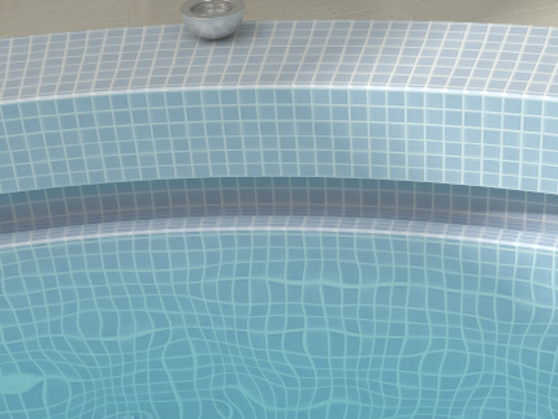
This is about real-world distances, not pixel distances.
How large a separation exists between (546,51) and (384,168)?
1.33 feet

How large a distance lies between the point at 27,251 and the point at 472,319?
37.7 inches

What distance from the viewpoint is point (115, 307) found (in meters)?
2.26

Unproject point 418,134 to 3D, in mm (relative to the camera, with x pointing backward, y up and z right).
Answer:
(-2282, 147, 275)

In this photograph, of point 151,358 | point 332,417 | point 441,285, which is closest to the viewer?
point 332,417

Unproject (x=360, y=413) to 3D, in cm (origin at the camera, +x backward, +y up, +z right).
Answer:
(-193, -34, 14)

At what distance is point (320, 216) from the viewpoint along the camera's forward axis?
98.5 inches

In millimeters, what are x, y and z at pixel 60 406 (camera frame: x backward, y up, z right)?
(-2005, -344, -381)

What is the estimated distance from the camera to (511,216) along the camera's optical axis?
95.5 inches

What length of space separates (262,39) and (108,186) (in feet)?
1.52

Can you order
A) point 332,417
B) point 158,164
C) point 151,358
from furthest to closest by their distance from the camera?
point 158,164, point 151,358, point 332,417

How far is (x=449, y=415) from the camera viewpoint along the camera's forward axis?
1911 mm

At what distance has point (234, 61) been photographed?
7.90ft

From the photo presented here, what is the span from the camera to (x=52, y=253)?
2452 mm

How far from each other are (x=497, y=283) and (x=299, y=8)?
3.20 ft

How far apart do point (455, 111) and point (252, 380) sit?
2.16ft

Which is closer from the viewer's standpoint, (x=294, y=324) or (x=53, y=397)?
(x=53, y=397)

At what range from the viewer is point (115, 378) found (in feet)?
6.77

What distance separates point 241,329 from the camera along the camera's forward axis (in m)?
2.16

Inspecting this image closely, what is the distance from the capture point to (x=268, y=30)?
2542mm

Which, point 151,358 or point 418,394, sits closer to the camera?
point 418,394

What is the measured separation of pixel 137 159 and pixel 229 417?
67 cm
